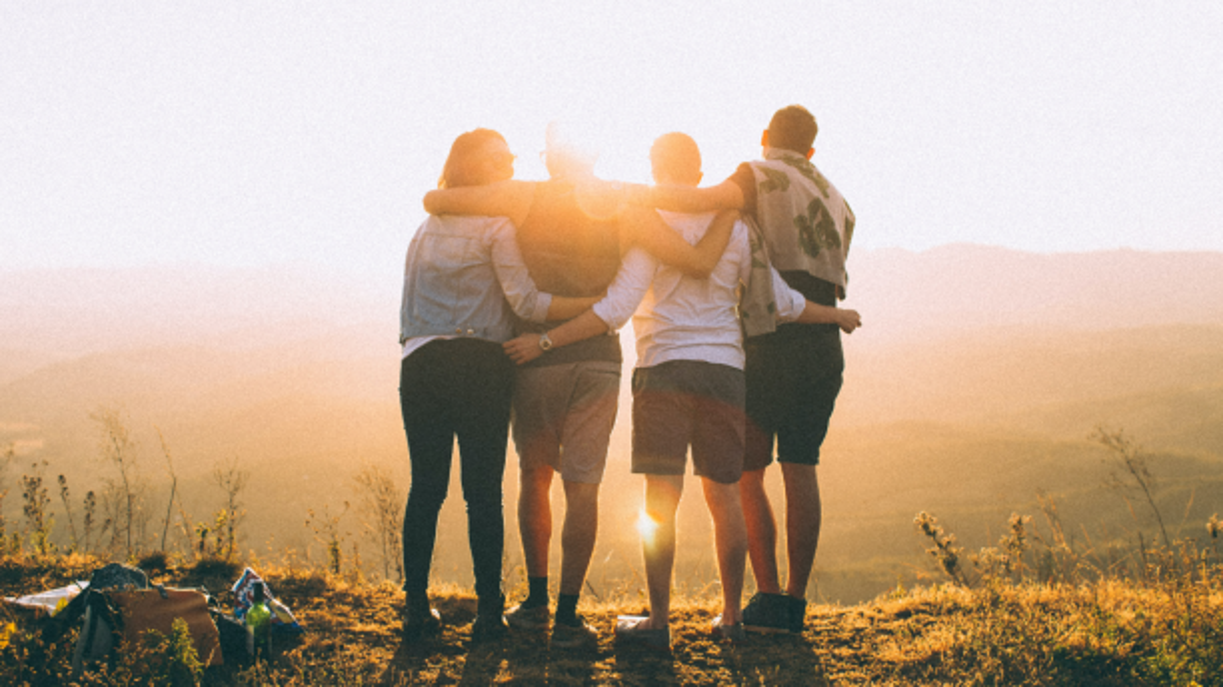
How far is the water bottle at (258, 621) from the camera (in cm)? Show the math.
Opposite edges: (257, 581), (258, 658)
Actual size ≈ 33.1 cm
Size in pixels = √((258 - 257)² + (658 - 581)²) = 77 px
Focal length ≈ 700 px
Distance from the camera = focal length · actual size / size in pixels = 700 · 33.1 / 77 = 300.9 cm
